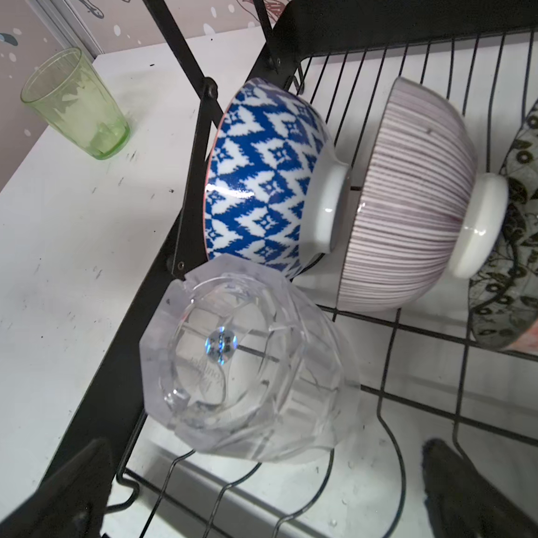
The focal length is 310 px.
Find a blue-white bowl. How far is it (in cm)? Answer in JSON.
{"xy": [267, 178], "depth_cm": 14.6}
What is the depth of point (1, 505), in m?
0.24
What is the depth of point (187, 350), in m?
0.12
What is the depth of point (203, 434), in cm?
10.5
